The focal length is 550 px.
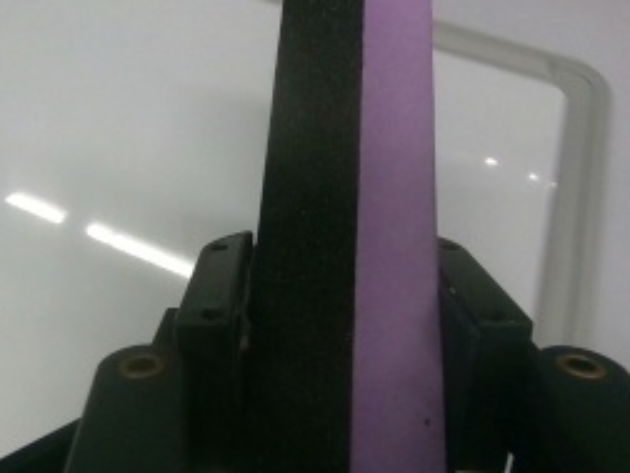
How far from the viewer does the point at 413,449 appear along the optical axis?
0.257 ft

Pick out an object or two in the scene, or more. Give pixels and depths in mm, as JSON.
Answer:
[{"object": "eraser", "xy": [353, 239], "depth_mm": 93}]

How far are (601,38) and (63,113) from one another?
0.238 metres

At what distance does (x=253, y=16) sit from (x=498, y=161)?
0.388ft

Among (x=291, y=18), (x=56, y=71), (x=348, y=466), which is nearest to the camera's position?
(x=348, y=466)

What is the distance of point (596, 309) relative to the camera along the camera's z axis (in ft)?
0.627

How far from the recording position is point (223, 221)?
0.184 meters

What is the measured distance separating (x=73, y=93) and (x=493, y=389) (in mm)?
189

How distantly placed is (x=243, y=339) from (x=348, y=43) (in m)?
0.073

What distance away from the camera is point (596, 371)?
0.071 m

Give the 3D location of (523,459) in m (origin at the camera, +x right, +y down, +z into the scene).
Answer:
(0.027, 0.029, 0.072)

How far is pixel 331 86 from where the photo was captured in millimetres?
112

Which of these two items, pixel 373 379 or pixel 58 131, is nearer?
pixel 373 379

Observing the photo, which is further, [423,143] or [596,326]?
[596,326]

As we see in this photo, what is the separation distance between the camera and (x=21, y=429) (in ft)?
0.477

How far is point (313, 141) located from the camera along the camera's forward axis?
0.103 m

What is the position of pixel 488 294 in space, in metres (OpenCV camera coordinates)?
(0.026, 0.009, 0.083)

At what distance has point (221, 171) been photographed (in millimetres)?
194
